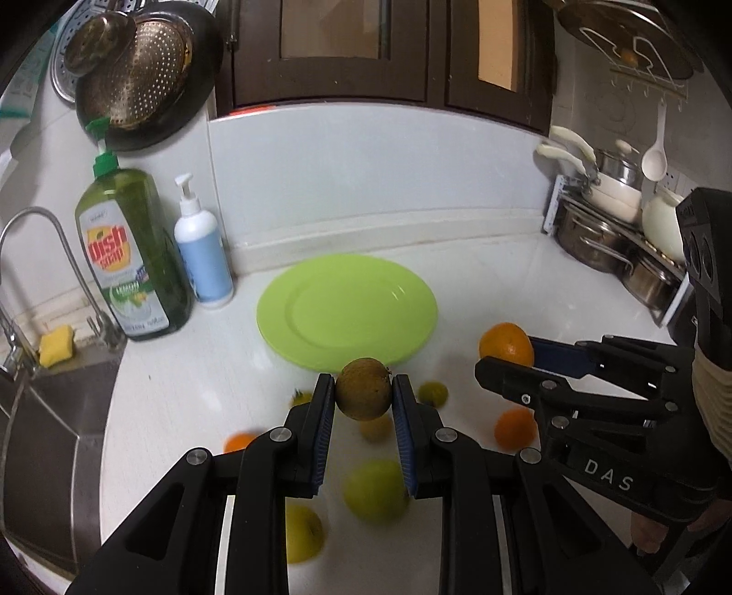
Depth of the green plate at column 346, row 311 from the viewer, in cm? 35.0 centimetres
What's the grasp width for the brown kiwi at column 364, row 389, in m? 0.023 metres
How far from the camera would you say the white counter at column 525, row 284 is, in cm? 42.1 centimetres
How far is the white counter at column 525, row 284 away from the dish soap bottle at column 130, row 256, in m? 0.570 metres
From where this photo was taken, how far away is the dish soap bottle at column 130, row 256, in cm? 23.0 centimetres
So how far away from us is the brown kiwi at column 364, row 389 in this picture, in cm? 11.0 centimetres
